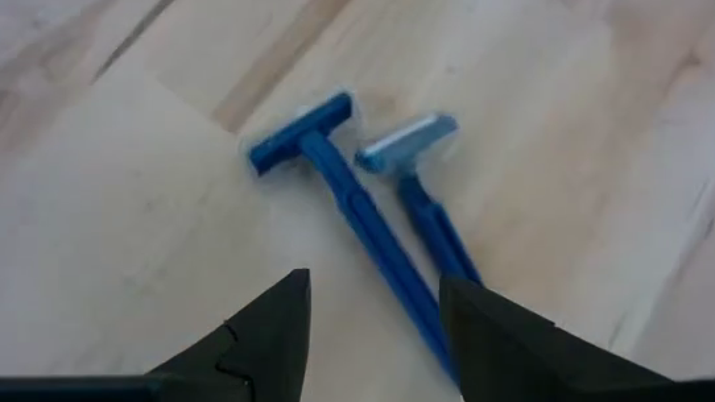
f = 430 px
Q: What is the true 3D distance from the surface at 29,83 to the surface at 329,212, in meters?
A: Around 0.104 metres
Q: Please tell me the depth of the surface at 29,83 as seen from the camera. In meters, please.
A: Around 0.129 metres
Q: Which one is closer up, the surface at 366,9 or the surface at 656,166?
A: The surface at 366,9
